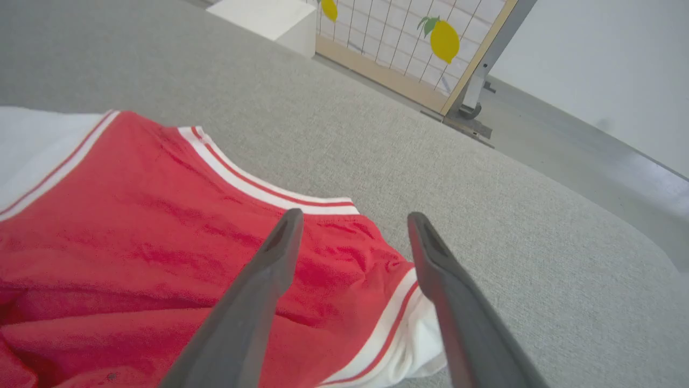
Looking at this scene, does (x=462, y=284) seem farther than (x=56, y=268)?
No

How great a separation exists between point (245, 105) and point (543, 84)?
92.0cm

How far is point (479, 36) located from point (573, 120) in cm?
49.5

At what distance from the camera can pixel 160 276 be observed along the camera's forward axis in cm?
17.2

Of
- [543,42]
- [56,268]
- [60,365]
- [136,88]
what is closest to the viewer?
[60,365]

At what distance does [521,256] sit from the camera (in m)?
0.236

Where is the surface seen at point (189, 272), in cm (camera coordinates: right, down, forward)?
(-10.5, 5.5, 17.7)

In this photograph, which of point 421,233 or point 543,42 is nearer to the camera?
point 421,233

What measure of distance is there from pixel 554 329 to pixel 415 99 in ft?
2.480

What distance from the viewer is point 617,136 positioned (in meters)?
0.804

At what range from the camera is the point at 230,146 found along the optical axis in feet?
0.778

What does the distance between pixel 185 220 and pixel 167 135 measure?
0.080 metres

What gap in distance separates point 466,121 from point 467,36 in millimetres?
273

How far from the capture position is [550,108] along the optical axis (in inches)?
33.50

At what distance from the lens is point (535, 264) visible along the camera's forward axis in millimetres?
235

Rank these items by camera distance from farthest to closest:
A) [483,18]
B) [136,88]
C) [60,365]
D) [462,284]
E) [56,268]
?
[483,18] → [136,88] → [56,268] → [60,365] → [462,284]

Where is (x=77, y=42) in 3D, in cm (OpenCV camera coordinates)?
(-29.3, -16.3, 27.1)

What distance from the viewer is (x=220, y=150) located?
233 mm

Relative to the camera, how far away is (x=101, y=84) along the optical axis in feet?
0.812

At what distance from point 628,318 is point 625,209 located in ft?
2.654

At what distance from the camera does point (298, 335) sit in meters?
0.158

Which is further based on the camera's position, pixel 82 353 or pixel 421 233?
pixel 82 353

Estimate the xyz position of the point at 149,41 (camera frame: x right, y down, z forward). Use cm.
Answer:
(-22.0, -16.9, 28.9)
